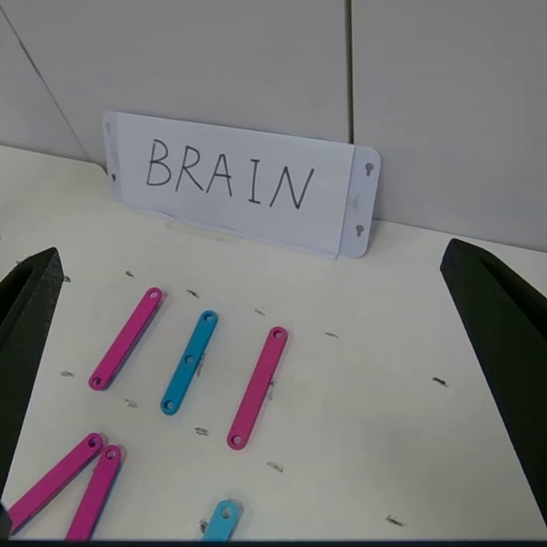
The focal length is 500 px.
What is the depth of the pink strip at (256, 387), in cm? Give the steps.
Real size ≈ 12.9 cm
Edges: (233, 449), (280, 327)
Size in the image = √((280 - 233)² + (449 - 327)²) = 131 px
Depth = focal length × real size / size in the image = 500 × 12.9 / 131 = 49.2 cm
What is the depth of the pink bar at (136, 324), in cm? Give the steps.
Real size ≈ 13.1 cm
Edges: (94, 389), (159, 290)
Size in the image = √((159 - 94)² + (389 - 290)²) = 118 px
Depth = focal length × real size / size in the image = 500 × 13.1 / 118 = 55.5 cm
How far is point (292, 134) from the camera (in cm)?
51.0
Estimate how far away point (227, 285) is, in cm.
55.8
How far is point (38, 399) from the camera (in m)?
0.534
